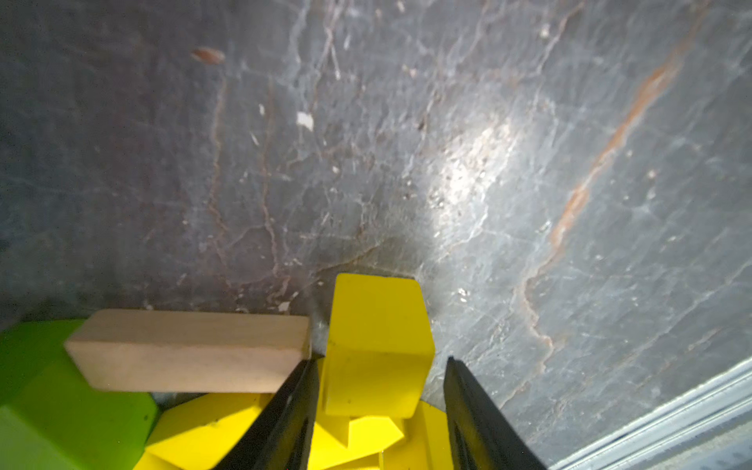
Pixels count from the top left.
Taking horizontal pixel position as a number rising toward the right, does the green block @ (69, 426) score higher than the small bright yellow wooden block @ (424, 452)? no
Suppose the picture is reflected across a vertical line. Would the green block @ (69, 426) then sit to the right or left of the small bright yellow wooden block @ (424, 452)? right
